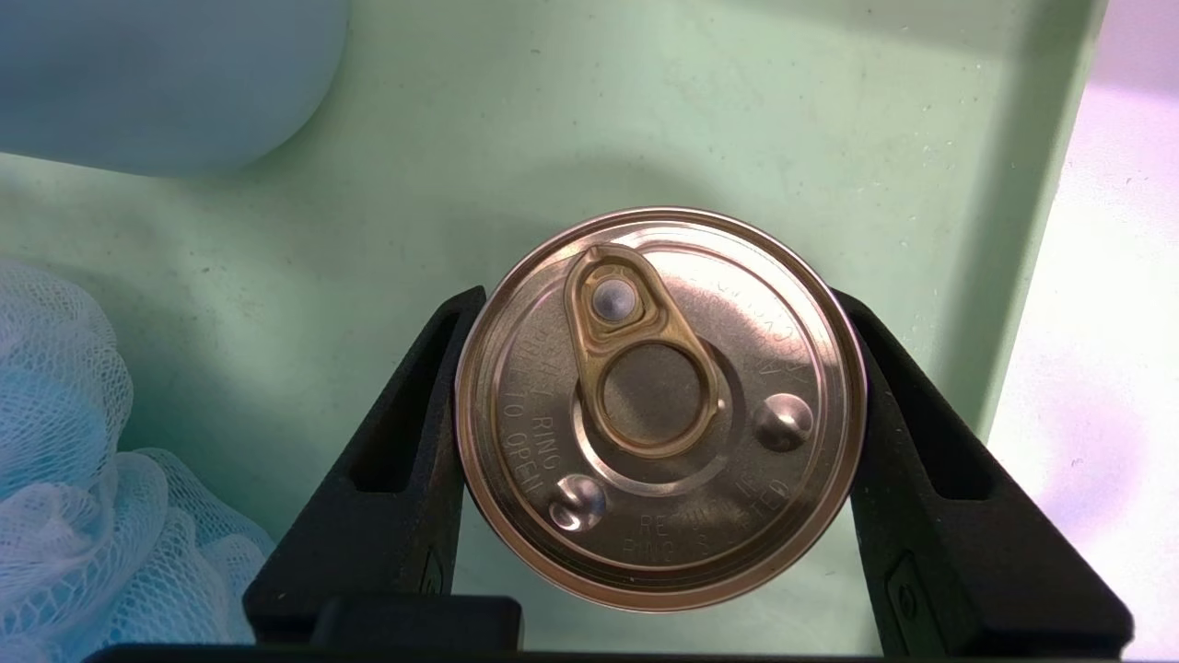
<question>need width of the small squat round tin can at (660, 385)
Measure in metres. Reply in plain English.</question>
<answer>Around 0.063 m across.</answer>
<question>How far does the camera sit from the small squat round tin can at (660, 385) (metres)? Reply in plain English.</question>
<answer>0.092 m or so.</answer>
